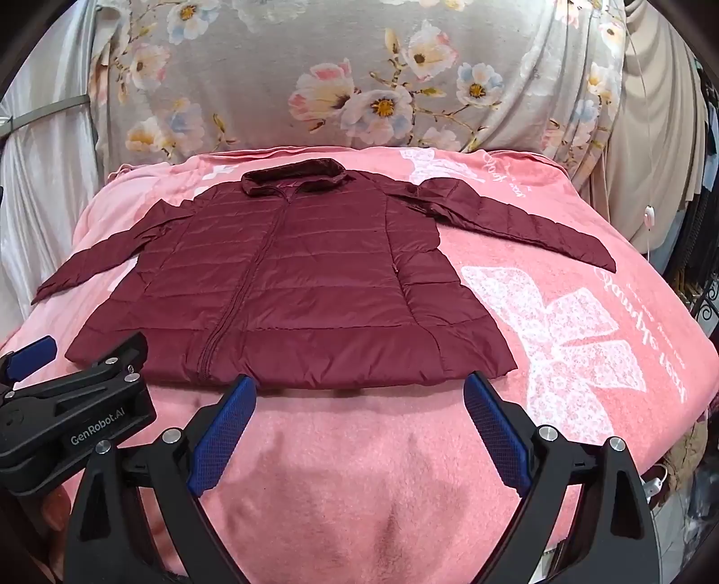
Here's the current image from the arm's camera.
How far off is the spot at pixel (x=340, y=524) from whoever took this picture? Reply in plain English.
The depth is 13.7 cm.
How far off is the spot at pixel (x=249, y=463) from whoever took this picture? Reply in plain English.
The depth is 16.6 cm.
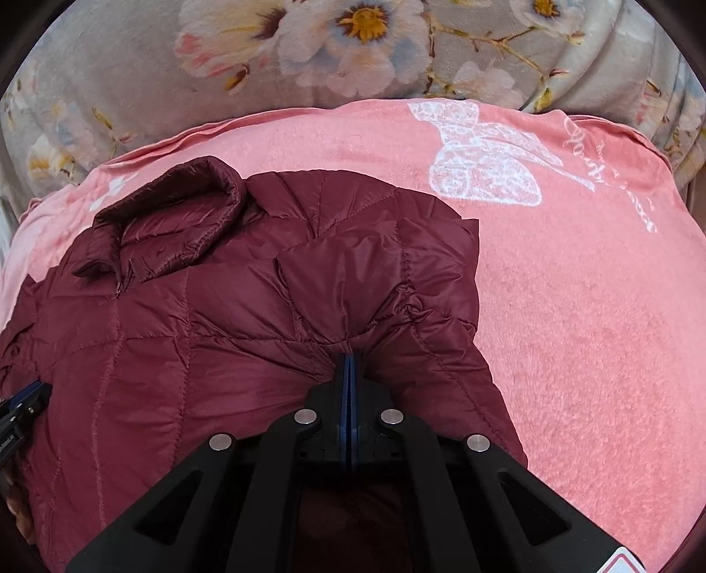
How far off is the spot at pixel (x=460, y=277) from whoever took this picture? Reply in plain English.
The depth is 12.0 cm.
How far off is the spot at pixel (x=334, y=130) from whoever took this picture? Reply in plain English.
The depth is 27.6 cm.
